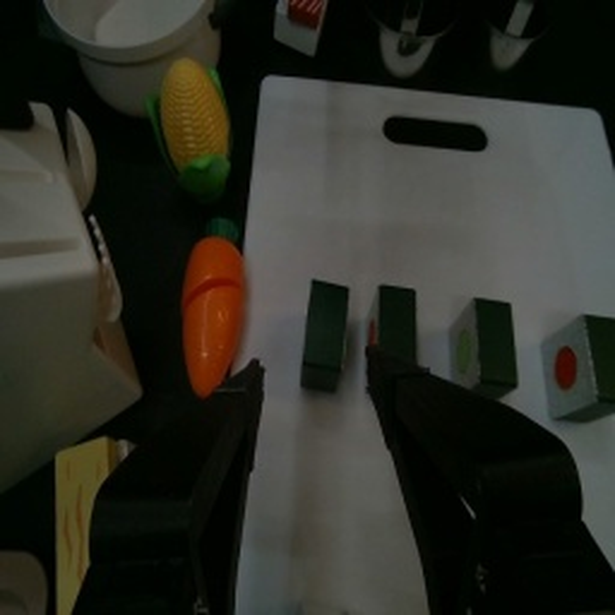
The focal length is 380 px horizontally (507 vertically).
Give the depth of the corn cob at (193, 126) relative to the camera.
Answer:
The estimated depth of the corn cob at (193, 126) from the camera is 23.9 cm.
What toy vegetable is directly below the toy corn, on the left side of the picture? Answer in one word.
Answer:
Carrot
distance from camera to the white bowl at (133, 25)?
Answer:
Judging by eye, the white bowl at (133, 25) is 29.9 cm from the camera.
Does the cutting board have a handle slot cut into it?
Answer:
Yes, there is a slot near its top edge.
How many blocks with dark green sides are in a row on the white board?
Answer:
There are four blocks in the row.
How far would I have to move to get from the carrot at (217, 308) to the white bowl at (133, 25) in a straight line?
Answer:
The estimated distance from the white bowl at (133, 25) to the carrot at (217, 308) is 20.5 cm.
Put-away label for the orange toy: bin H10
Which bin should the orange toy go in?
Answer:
Bin H10
